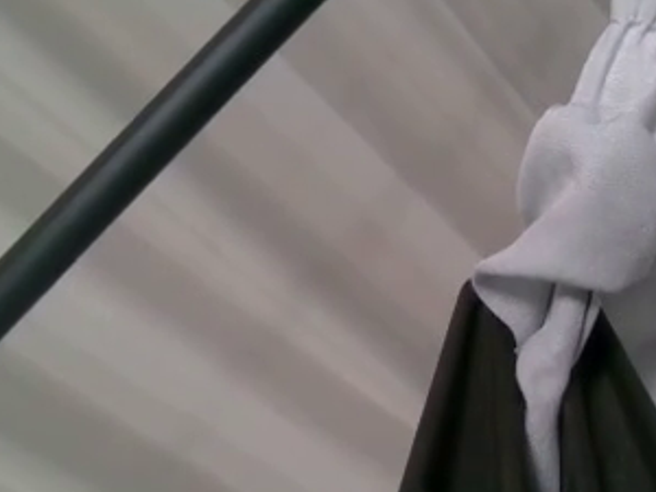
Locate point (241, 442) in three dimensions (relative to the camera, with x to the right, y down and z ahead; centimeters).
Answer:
(-12.4, 29.3, 107.0)

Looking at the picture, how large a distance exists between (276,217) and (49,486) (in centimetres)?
46.4

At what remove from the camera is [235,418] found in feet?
3.465

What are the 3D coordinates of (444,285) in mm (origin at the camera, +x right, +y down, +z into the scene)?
(184, 63, 1101)

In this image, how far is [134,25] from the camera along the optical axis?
92.2 cm

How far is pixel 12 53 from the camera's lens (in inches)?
35.27

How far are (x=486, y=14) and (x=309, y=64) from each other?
27.6 cm

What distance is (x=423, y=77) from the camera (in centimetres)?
103.4

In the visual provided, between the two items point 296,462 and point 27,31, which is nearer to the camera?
point 27,31

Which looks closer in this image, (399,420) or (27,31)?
(27,31)

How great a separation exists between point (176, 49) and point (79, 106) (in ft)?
0.431

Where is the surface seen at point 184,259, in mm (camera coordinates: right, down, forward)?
(-182, 21, 986)

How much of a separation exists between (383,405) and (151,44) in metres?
0.610

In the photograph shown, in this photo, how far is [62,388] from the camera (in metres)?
0.977

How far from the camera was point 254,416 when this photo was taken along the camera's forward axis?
1.065 meters

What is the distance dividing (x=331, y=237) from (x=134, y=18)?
1.197ft

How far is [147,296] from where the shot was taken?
3.223ft

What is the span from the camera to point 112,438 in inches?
39.80

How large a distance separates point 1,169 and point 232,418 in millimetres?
435

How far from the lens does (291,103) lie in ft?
3.242
